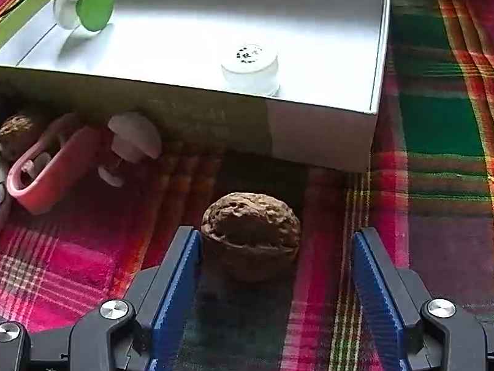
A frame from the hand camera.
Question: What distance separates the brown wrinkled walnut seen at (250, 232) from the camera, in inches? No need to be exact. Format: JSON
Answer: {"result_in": 4}

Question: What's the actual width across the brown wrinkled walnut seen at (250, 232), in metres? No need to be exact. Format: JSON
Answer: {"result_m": 0.03}

